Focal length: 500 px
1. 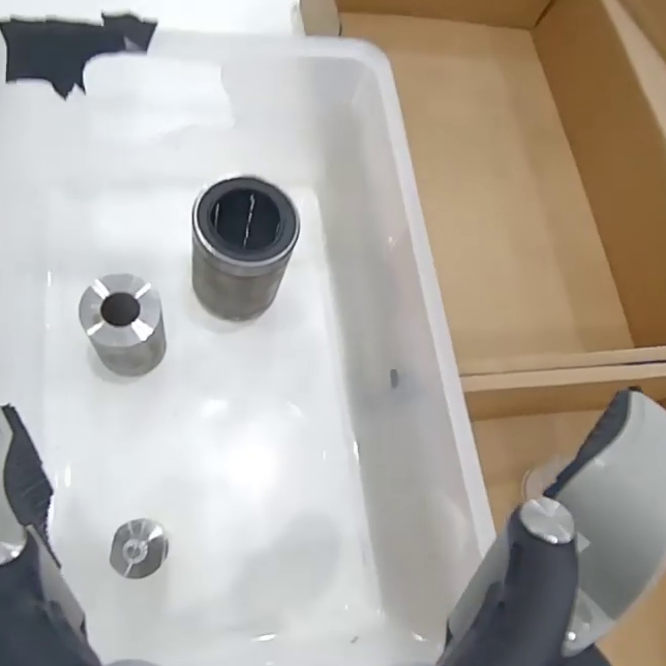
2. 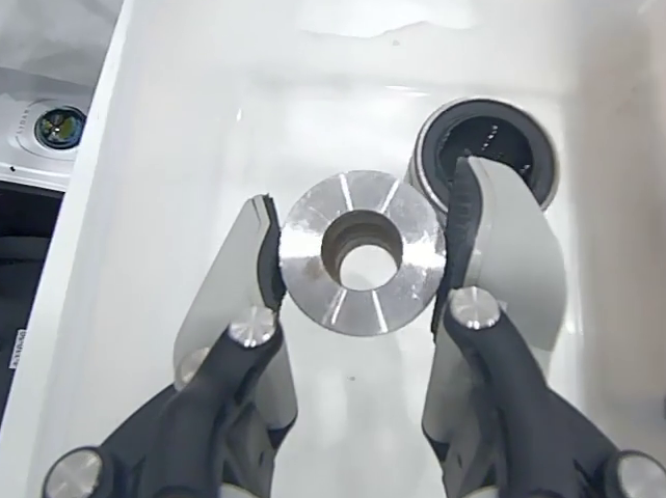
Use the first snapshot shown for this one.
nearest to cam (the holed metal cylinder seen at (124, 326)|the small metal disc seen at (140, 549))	small metal disc
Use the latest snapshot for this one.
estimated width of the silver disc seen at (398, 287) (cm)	4
